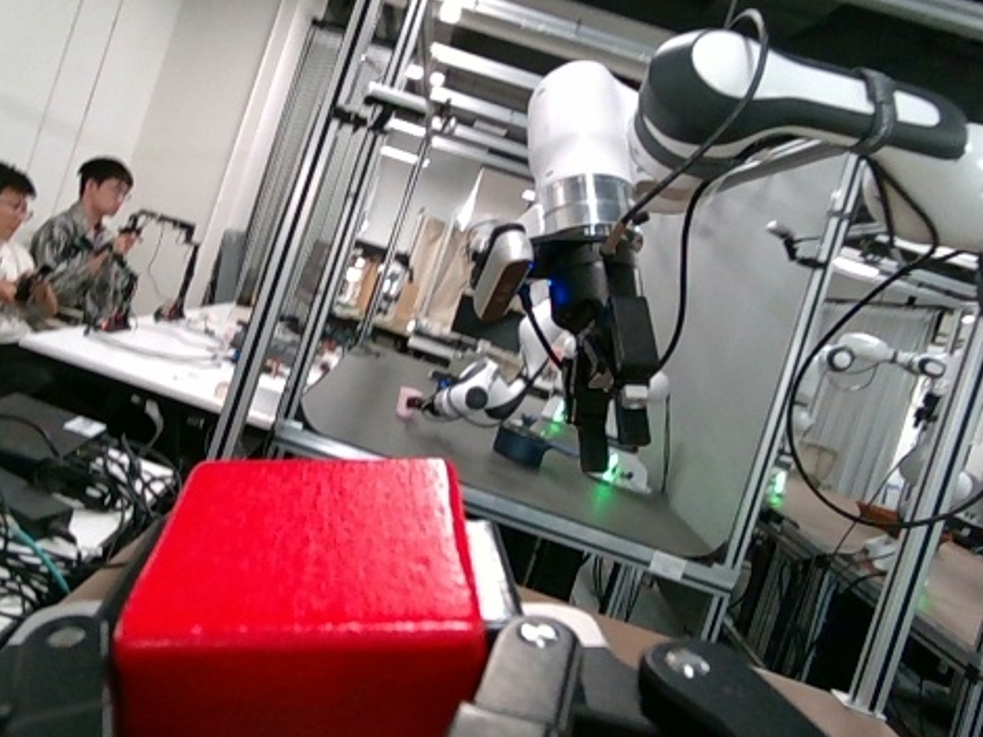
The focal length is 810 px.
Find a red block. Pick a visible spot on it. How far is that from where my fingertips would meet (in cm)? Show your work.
Where the fingertips would meet: pixel (323, 560), depth ≈ 16.4 cm
Red block: pixel (299, 612), depth ≈ 10.9 cm
Forward = object depth - fingertip depth = 10.9 - 16.4 = -5.5 cm
Right of the fingertips ≈ 0.0 cm
Down from the fingertips ≈ -1.4 cm
Straight-line distance = √(forward² + right² + down²) = √((-5.5)² + 0.0² + (-1.4)²) = 5.7 cm
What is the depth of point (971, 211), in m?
0.680
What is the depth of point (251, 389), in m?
1.437
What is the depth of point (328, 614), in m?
0.109
